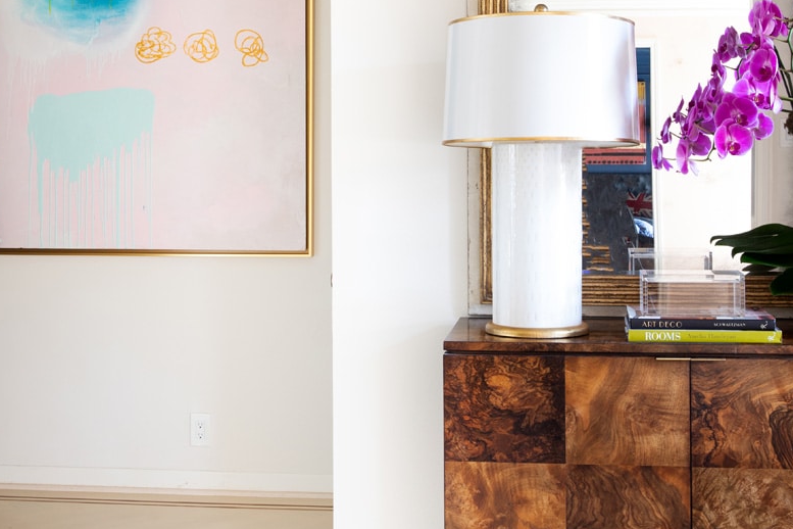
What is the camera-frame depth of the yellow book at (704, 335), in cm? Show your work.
Edges: (626, 335), (782, 335)
Real size parallel to the image plane ≈ 30.8 cm
Size in pixels = 782 - 626 = 156 px
Focal length ≈ 1060 px
Depth = focal length * real size / size in pixels = 1060 * 30.8 / 156 = 209.3 cm
